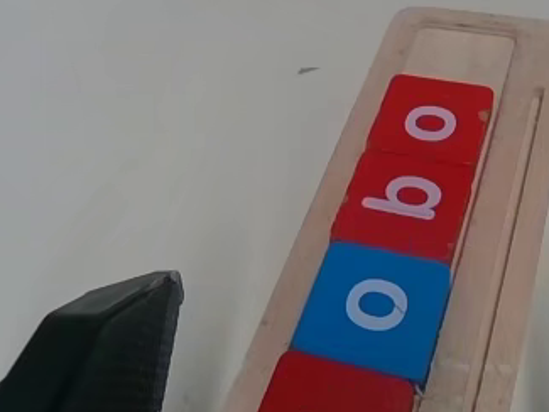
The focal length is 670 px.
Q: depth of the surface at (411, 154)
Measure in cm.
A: 15.8 cm
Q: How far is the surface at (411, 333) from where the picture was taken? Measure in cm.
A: 12.9 cm
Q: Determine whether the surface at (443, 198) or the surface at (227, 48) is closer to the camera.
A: the surface at (443, 198)
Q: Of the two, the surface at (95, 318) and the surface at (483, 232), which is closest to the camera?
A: the surface at (95, 318)
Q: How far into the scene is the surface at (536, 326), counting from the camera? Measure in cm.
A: 13.3 cm
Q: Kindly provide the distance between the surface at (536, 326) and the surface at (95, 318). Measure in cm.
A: 9.3 cm
